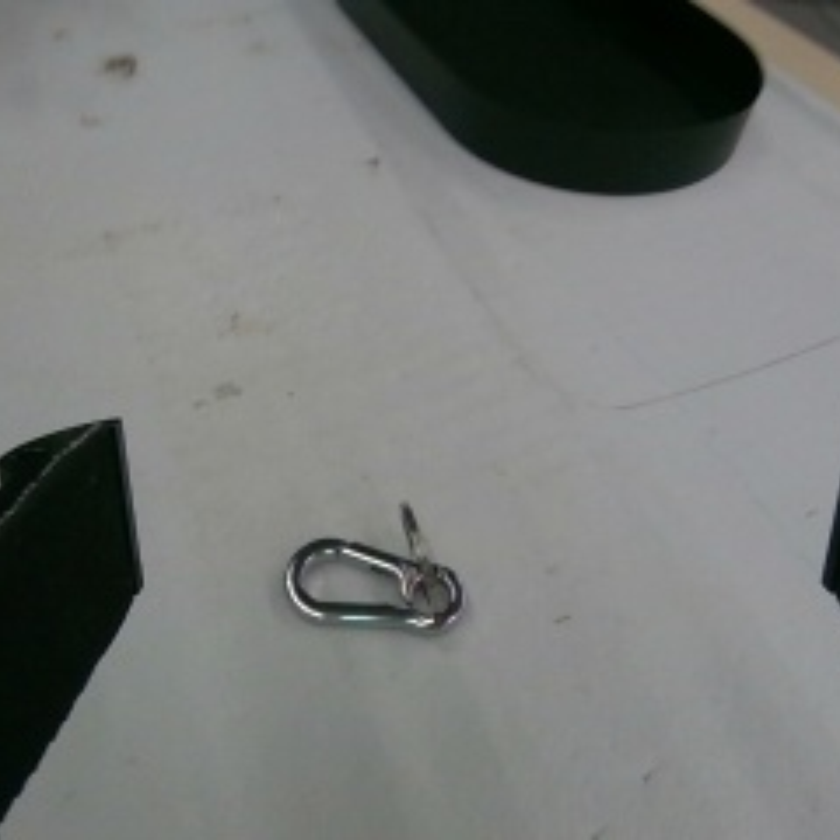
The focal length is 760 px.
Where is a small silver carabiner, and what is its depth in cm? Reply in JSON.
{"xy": [432, 593], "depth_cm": 20.6}
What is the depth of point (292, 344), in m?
0.266
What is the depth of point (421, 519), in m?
0.222
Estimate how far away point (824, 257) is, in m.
0.309
